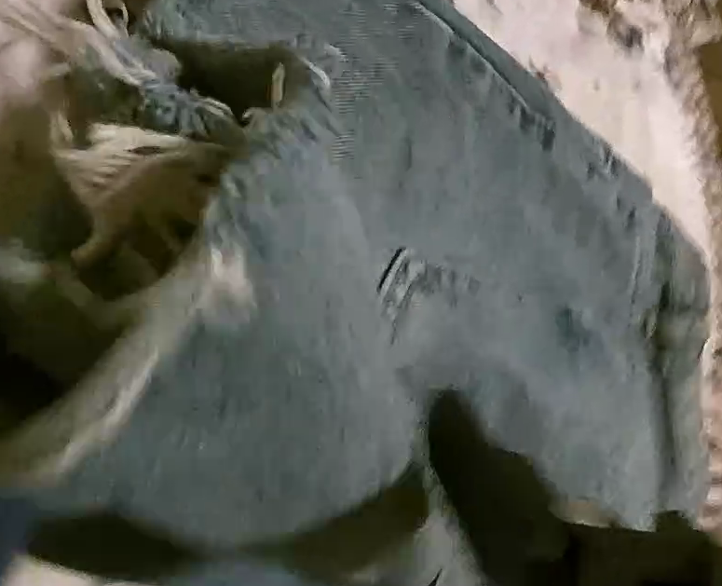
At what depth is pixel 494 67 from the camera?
0.760ft

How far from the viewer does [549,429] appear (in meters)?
0.217

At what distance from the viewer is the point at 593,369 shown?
25.0 cm

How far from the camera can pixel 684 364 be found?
285 mm

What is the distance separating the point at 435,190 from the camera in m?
0.216

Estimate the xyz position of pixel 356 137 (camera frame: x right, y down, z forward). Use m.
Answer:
(-0.001, -0.054, 0.197)

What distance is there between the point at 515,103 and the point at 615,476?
172 mm

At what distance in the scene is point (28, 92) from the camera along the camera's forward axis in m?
0.165

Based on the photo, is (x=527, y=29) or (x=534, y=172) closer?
(x=534, y=172)

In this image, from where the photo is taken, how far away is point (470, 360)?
0.678 ft

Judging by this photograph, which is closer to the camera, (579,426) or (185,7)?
(185,7)

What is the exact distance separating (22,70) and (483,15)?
294 mm

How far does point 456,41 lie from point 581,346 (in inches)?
5.68

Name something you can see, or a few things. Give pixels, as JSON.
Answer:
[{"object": "large frayed tear", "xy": [143, 158]}]

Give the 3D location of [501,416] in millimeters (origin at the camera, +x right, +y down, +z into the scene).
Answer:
(53, 46, 204)

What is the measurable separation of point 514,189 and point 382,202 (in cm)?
7.4

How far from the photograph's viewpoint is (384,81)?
8.15 inches
